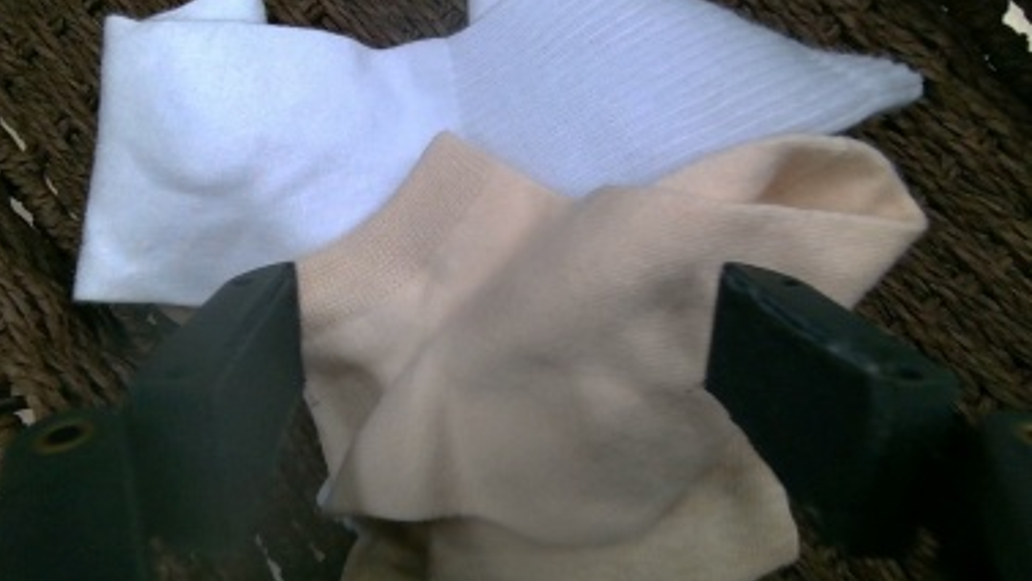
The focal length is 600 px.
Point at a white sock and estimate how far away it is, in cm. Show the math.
Pixel: (271, 121)
Edge pixels: (97, 168), (905, 69)
Apparent size = √((905 − 97)² + (168 − 69)²) = 814 px
Actual size ≈ 19.6 cm
Distance = focal length × actual size ÷ apparent size = 600 × 19.6 ÷ 814 = 14.4 cm
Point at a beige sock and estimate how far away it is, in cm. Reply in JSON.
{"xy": [506, 309], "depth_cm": 12.5}
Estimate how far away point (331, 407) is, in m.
0.155
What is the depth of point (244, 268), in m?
0.158
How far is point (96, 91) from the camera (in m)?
0.178
